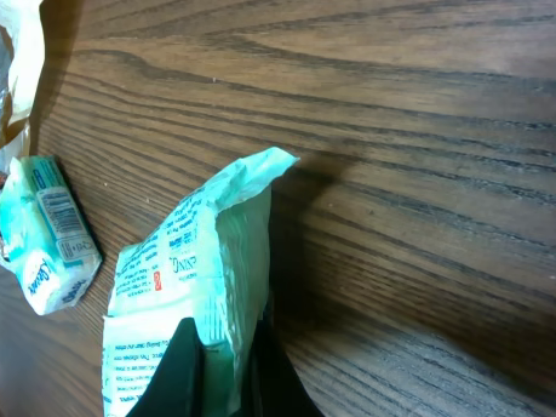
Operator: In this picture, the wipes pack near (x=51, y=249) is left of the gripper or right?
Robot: left
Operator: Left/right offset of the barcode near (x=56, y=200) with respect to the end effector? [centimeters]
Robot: 9.8 left
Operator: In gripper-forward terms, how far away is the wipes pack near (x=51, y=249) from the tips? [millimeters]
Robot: 92
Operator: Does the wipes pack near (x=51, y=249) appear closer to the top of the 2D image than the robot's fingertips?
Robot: yes
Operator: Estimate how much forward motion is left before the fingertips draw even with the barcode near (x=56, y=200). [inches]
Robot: 4.6
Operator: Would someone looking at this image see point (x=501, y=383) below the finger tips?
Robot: yes
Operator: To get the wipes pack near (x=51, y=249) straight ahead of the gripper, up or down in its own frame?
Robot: down
